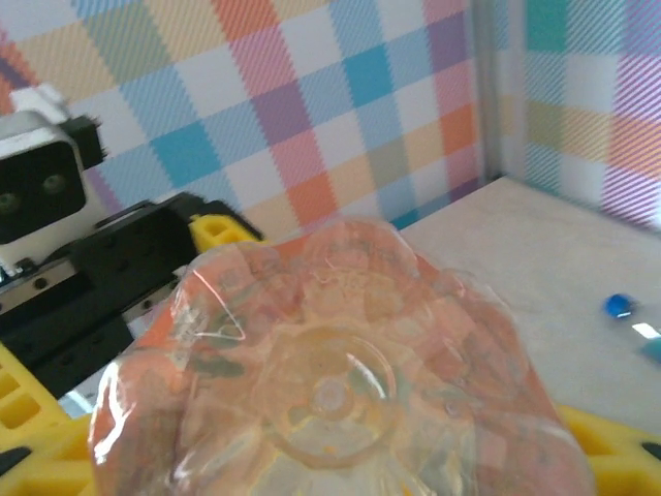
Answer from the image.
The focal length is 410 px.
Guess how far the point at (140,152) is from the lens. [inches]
24.9 in
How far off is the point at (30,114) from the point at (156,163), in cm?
52.2 cm
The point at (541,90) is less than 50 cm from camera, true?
nope
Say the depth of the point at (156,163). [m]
0.649 m
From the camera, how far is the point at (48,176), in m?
0.161 m
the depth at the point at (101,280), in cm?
20.6 cm
